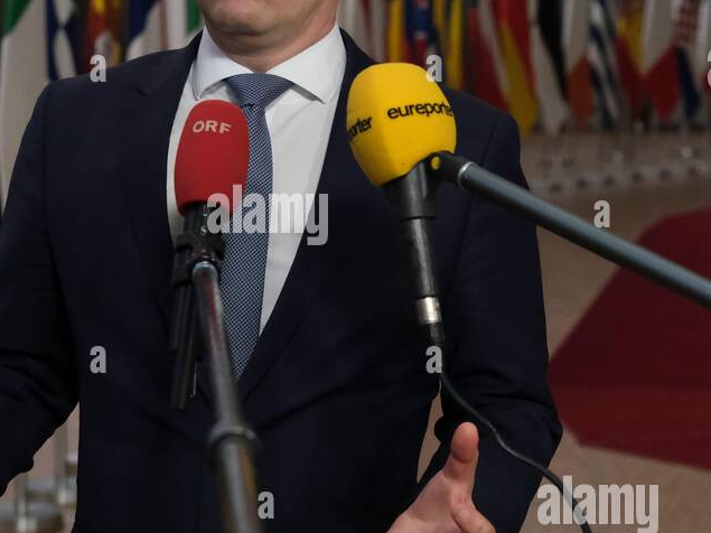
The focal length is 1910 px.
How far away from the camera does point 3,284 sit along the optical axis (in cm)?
191

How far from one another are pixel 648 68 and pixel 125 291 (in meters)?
16.8

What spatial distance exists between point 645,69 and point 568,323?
781 cm

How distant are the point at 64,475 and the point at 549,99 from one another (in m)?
10.1

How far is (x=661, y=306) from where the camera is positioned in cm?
1149

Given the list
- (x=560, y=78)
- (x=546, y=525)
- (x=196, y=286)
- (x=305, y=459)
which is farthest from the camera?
(x=560, y=78)

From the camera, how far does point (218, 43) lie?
1.91 m

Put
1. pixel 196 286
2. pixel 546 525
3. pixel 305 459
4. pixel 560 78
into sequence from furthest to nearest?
1. pixel 560 78
2. pixel 546 525
3. pixel 305 459
4. pixel 196 286

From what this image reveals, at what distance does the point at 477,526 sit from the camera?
147 centimetres

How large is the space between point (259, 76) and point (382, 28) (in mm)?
11508

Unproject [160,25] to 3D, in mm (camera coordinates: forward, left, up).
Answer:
(7726, 789, 978)

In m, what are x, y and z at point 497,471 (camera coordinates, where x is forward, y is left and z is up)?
(1.75, -0.13, -0.19)

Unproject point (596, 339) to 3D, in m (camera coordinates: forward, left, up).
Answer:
(10.30, -1.29, -0.39)

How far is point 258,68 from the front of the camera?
191 centimetres

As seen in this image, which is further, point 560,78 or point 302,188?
point 560,78

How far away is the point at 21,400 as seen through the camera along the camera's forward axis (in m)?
1.88

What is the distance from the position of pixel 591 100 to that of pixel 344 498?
52.0 feet

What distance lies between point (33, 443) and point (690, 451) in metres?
6.06

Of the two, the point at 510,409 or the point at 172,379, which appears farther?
the point at 510,409

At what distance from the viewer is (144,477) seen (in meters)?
1.81

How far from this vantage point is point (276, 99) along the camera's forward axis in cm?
190

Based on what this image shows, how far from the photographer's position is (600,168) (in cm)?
2045

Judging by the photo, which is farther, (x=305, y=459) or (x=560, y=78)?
(x=560, y=78)
